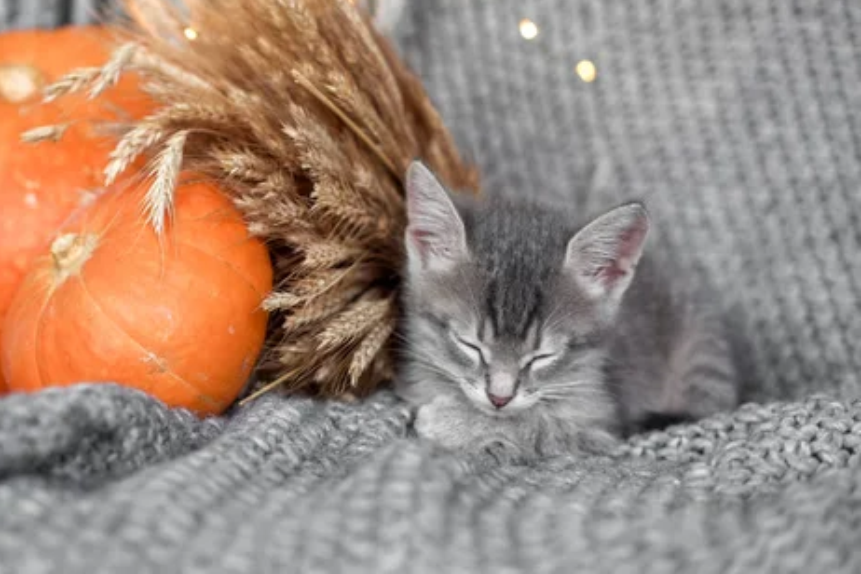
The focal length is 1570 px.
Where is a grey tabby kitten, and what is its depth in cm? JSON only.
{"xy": [545, 330], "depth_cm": 64.0}
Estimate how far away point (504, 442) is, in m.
0.625
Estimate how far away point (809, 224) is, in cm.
72.0
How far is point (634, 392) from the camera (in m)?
0.663
